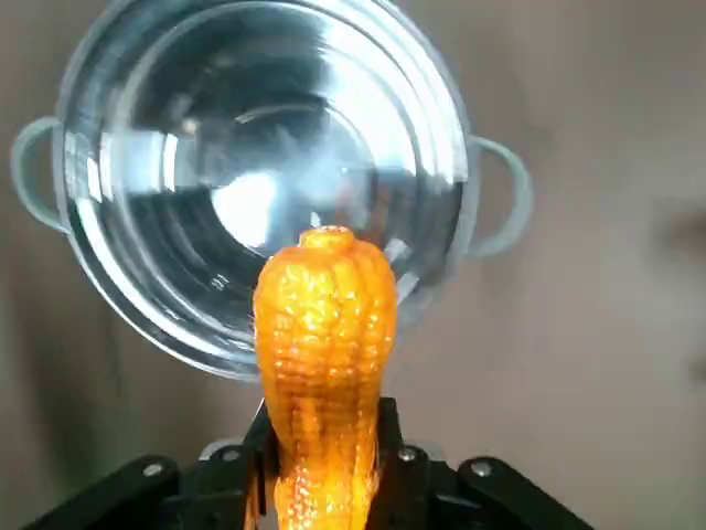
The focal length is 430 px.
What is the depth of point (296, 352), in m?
0.116
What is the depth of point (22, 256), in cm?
40.4
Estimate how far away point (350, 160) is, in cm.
32.5
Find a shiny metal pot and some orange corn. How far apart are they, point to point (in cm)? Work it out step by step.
Shiny metal pot: pixel (222, 127), depth ≈ 32.1 cm
Orange corn: pixel (324, 295), depth ≈ 11.4 cm
Offset in the image plane ≈ 14.5 cm
Depth offset = 32.1 − 11.4 = 20.7 cm
Total distance = √(offset in the image plane² + depth offset²) = √(14.5² + 20.7²) = 25.3 cm
